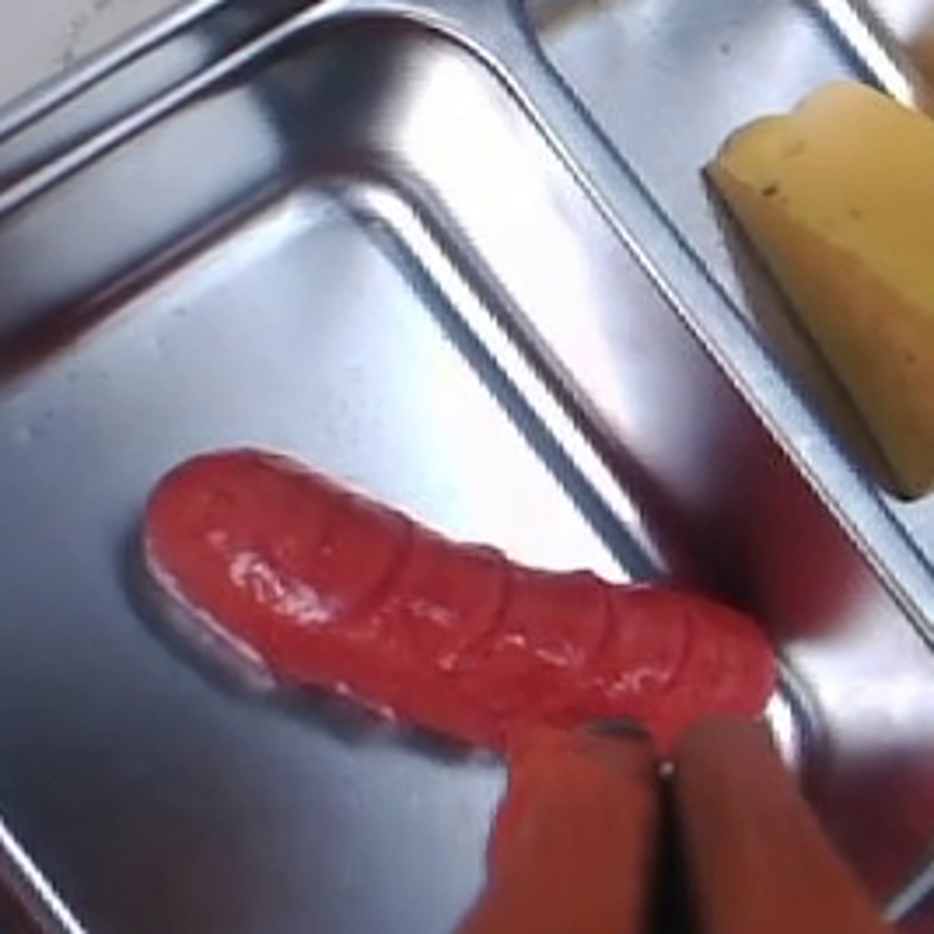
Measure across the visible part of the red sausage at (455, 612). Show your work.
True size ≈ 2.6 cm
Opposite edges: (419, 722), (478, 546)
Size in the image = √((478 - 419)² + (722 - 546)²) = 186 px
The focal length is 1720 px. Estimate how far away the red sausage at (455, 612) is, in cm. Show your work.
Distance = focal length · true size / size in the image = 1720 · 2.6 / 186 = 24.0 cm
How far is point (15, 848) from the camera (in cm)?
23.9
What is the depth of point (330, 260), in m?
0.270
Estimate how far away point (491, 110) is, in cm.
24.2
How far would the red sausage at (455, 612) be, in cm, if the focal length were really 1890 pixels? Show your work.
Distance = focal length · true size / size in the image = 1890 · 2.6 / 186 = 26.4 cm
